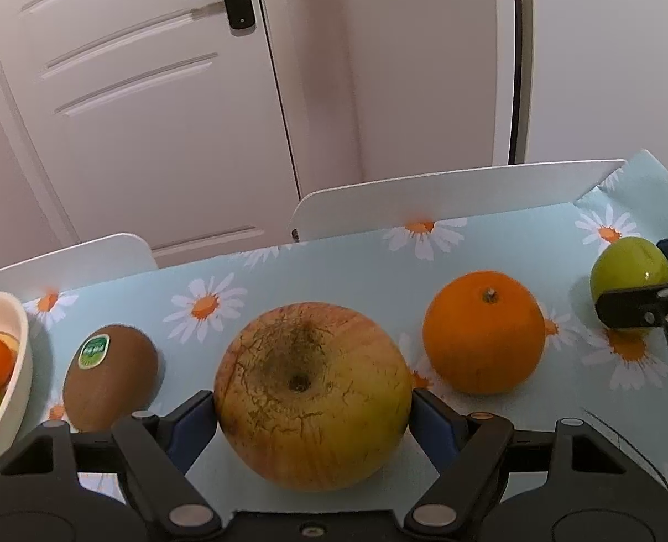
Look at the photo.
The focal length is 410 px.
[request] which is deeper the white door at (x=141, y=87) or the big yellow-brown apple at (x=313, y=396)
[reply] the white door
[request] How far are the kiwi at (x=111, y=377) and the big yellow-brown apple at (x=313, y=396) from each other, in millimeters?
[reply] 113 mm
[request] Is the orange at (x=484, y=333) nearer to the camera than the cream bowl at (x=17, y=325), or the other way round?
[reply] the orange
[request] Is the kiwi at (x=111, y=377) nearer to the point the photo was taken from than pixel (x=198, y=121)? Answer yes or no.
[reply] yes
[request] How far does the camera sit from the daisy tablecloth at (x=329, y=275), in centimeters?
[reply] 25.3 cm
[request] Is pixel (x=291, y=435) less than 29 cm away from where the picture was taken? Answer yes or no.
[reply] yes
